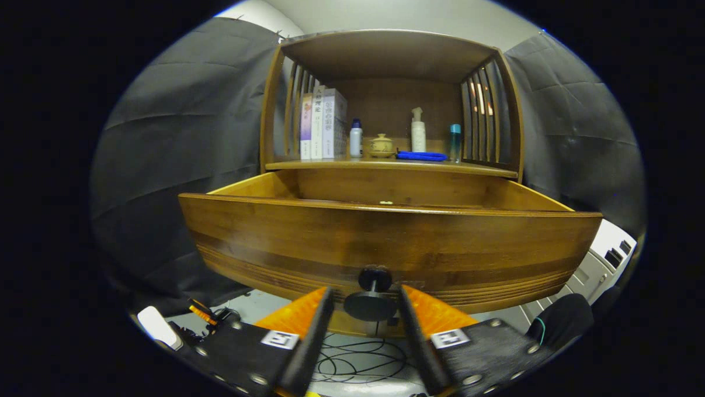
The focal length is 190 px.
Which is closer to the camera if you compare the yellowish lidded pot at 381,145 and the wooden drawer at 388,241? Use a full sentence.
Of the two, the yellowish lidded pot at 381,145 and the wooden drawer at 388,241, the one nearest the camera is the wooden drawer.
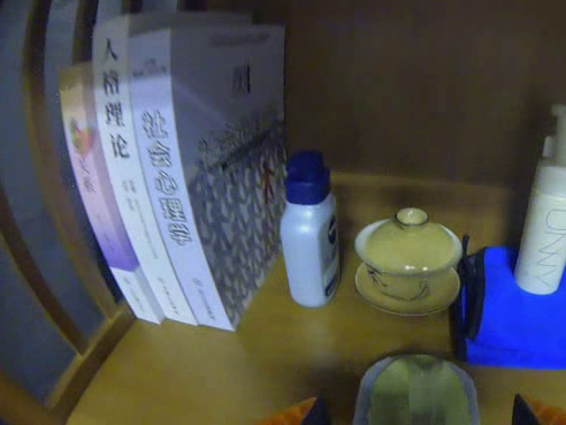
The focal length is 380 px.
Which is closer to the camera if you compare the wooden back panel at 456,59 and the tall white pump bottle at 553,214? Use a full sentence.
Of the two, the wooden back panel at 456,59 and the tall white pump bottle at 553,214, the one nearest the camera is the tall white pump bottle.
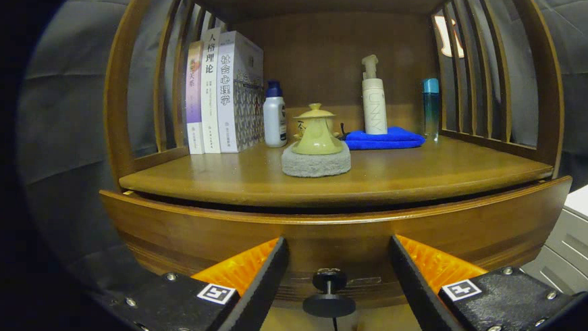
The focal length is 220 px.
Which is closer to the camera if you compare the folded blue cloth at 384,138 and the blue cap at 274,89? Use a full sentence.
Of the two, the folded blue cloth at 384,138 and the blue cap at 274,89, the one nearest the camera is the folded blue cloth.
